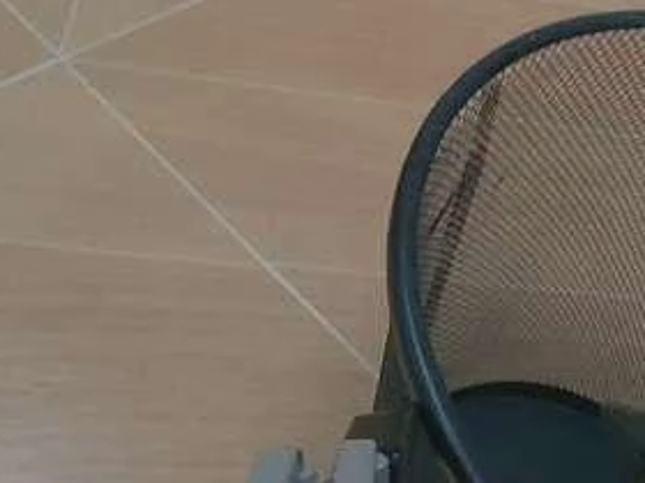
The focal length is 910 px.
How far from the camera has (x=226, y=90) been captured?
0.607 m

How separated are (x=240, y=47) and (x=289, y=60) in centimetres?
3.4

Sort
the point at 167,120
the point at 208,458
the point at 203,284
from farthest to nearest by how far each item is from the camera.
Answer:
the point at 167,120 → the point at 203,284 → the point at 208,458

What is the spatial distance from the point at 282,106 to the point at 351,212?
9.3 centimetres

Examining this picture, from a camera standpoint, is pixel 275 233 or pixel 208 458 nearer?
pixel 208 458

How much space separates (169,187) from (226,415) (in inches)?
5.91

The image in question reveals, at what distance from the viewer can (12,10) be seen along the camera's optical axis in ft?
2.037

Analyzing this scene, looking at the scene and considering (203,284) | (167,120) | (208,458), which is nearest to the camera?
(208,458)

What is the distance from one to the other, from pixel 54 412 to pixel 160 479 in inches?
2.43

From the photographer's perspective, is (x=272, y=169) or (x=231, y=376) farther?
(x=272, y=169)

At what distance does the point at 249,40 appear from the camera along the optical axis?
2.090 feet

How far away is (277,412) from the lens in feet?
1.566

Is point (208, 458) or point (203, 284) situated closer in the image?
point (208, 458)

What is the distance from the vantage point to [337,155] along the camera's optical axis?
586 mm

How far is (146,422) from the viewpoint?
467 mm

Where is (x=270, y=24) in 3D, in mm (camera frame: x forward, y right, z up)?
(649, -35, 154)

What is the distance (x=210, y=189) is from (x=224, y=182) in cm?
1.0

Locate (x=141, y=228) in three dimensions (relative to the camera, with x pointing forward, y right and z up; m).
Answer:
(0.534, -0.100, 0.007)

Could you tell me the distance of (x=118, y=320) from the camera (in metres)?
0.498

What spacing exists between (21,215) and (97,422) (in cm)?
13.5

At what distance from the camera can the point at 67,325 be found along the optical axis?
0.493 meters

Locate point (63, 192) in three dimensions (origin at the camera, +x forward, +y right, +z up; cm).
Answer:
(54.1, -14.4, 2.8)

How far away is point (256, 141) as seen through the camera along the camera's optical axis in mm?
583
